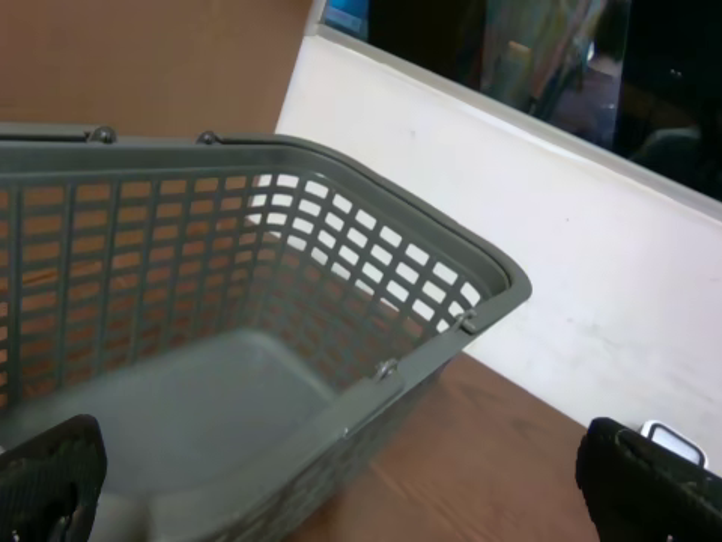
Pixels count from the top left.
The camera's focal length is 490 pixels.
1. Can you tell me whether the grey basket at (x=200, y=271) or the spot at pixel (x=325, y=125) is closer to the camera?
grey basket at (x=200, y=271)
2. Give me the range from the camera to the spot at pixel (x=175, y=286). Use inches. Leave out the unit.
18.3
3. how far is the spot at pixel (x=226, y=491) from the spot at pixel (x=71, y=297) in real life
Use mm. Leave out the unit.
296
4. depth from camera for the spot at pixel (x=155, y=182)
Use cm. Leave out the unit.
38.9
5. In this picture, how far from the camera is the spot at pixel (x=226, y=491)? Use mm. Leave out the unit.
154
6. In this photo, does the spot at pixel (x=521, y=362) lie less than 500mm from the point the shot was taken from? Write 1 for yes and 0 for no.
0
